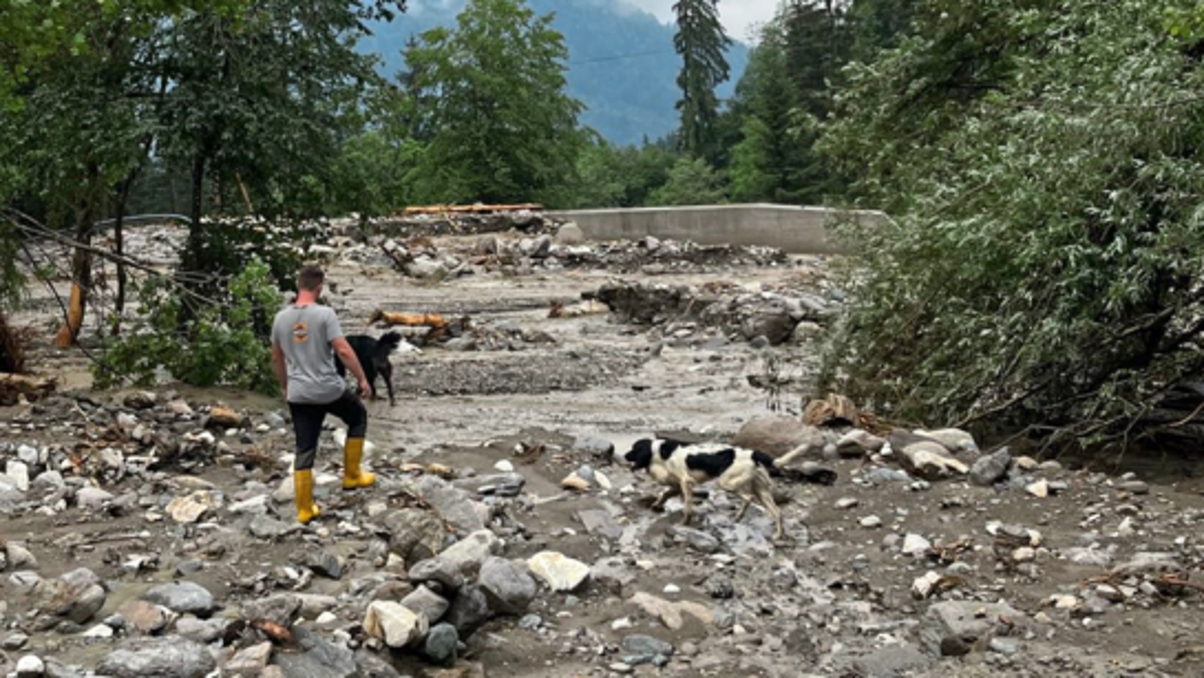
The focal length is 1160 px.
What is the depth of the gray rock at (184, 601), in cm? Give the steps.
Edges: (144, 596), (216, 604)
Actual size ≈ 35.8 cm
Size in the image = √((216 - 144)² + (604 - 596)²) = 72 px
Depth = focal length × actual size / size in the image = 1160 × 35.8 / 72 = 576.8 cm
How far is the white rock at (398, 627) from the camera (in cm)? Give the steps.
Edges: (366, 607), (424, 636)
Actual size ≈ 30.2 cm
Size in the image = √((424 - 366)² + (636 - 607)²) = 65 px
Depth = focal length × actual size / size in the image = 1160 × 30.2 / 65 = 539.0 cm
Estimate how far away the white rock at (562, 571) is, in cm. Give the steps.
Edges: (527, 558), (585, 582)
Actual size ≈ 34.8 cm
Size in the image = √((585 - 527)² + (582 - 558)²) = 63 px
Depth = focal length × actual size / size in the image = 1160 × 34.8 / 63 = 640.8 cm
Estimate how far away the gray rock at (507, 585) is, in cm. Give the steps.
Edges: (476, 583), (537, 583)
Actual size ≈ 31.4 cm
Size in the image = 537 - 476 = 61 px
Depth = focal length × actual size / size in the image = 1160 × 31.4 / 61 = 597.1 cm
